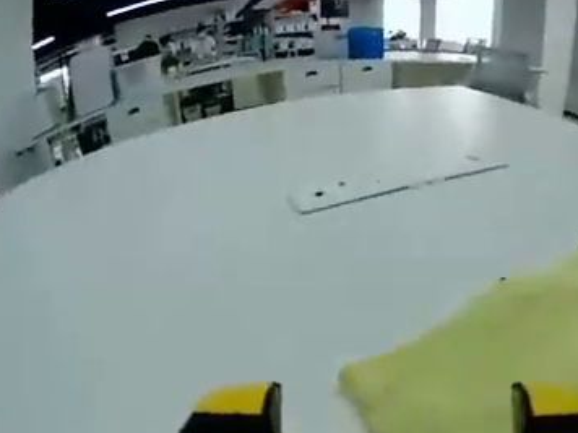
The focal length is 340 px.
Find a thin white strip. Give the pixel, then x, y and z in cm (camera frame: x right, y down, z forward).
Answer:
[396, 184], at (12.4, -3.9, 38.5)

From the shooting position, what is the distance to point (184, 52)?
5092 millimetres

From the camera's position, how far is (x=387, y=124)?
61.7 centimetres

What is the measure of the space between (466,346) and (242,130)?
60.9 cm

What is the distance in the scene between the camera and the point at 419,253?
268 millimetres

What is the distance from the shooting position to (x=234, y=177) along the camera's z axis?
1.541ft

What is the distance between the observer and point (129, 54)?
518.8 cm

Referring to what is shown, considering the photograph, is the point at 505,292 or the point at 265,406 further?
the point at 505,292

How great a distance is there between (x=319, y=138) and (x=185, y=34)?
598.0 cm

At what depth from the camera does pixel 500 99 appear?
828 millimetres

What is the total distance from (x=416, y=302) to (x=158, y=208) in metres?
0.339

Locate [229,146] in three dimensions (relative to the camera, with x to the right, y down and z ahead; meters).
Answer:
(-0.110, -0.123, 0.604)

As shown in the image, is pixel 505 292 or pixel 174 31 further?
pixel 174 31

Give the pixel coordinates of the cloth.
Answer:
(575, 349)

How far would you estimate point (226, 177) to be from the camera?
47.7 centimetres

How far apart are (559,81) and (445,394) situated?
15.462 feet

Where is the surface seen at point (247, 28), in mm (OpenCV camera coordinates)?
(-906, -3131, 5195)

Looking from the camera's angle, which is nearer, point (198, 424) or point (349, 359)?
point (198, 424)

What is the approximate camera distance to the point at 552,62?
9.681ft
